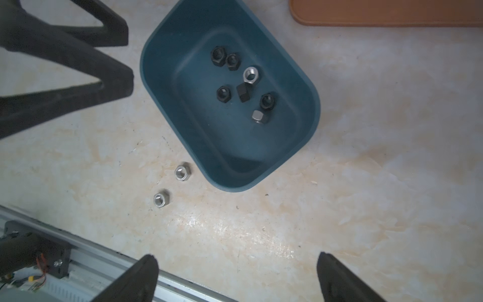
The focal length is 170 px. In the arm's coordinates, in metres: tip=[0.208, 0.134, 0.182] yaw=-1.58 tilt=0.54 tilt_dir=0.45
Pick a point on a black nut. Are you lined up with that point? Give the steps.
Black nut: at (218, 52)
Going straight down, the gripper lands at: (267, 198)
Error right in the image: about -0.076 m
Error up in the image: about 0.214 m
Image right, in the arm's axes = (cos(yaw), sin(yaw)) = (cos(-1.58), sin(-1.58)) = (-0.009, -1.000)
Image up, in the arm's axes = (-sin(yaw), cos(yaw)) = (1.000, -0.009)
Move = error right * image right + error up * image up = -0.076 * (-0.009, -1.000) + 0.214 * (1.000, -0.009) = (0.215, 0.074) m
Goal = tip + move = (0.208, 0.134) + (0.215, 0.074) = (0.423, 0.208) m
Distance to move = sqrt(0.215^2 + 0.074^2) = 0.227 m
Lined up (within 0.02 m)? 0.227 >= 0.02, so no
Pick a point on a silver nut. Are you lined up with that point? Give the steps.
Silver nut: at (250, 73)
Going straight down, the gripper lands at: (267, 198)
Error right in the image: about -0.026 m
Error up in the image: about 0.181 m
Image right, in the arm's axes = (cos(yaw), sin(yaw)) = (cos(-1.58), sin(-1.58)) = (-0.009, -1.000)
Image up, in the arm's axes = (-sin(yaw), cos(yaw)) = (1.000, -0.009)
Move = error right * image right + error up * image up = -0.026 * (-0.009, -1.000) + 0.181 * (1.000, -0.009) = (0.181, 0.024) m
Goal = tip + move = (0.208, 0.134) + (0.181, 0.024) = (0.389, 0.158) m
Distance to move = sqrt(0.181^2 + 0.024^2) = 0.183 m
Lined up (within 0.02 m)? 0.183 >= 0.02, so no
